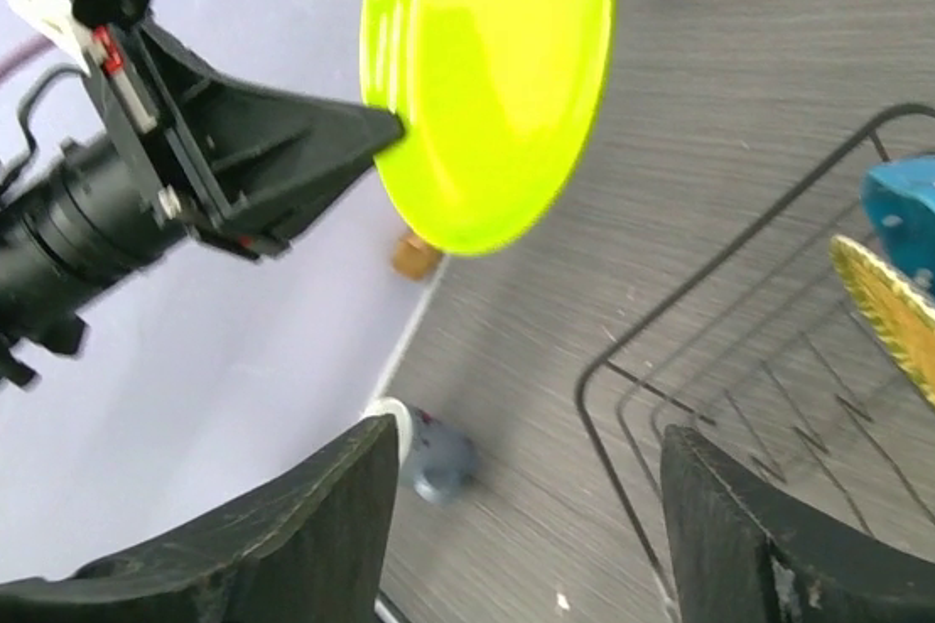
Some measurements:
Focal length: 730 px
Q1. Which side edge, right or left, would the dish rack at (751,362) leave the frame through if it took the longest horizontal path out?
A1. left

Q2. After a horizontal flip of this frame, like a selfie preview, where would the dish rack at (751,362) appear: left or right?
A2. left

